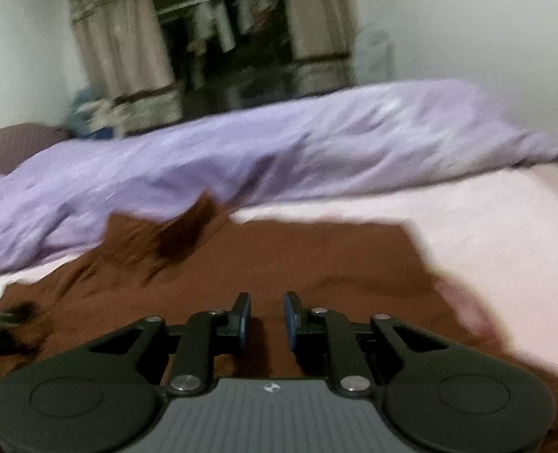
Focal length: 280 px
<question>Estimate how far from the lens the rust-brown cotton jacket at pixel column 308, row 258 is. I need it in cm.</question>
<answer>I'd say 22.9 cm.</answer>
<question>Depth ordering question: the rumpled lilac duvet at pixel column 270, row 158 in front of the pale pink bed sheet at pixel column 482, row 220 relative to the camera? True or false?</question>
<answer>false</answer>
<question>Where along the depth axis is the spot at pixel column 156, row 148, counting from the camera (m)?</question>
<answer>The depth is 0.596 m.</answer>
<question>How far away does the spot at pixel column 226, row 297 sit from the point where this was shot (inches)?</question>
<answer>Roughly 7.4 in from the viewpoint.</answer>
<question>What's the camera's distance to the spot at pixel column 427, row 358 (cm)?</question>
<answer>Close to 6.1 cm.</answer>
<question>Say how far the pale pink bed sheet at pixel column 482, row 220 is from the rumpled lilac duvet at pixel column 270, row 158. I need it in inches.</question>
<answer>That's roughly 11.3 in.</answer>
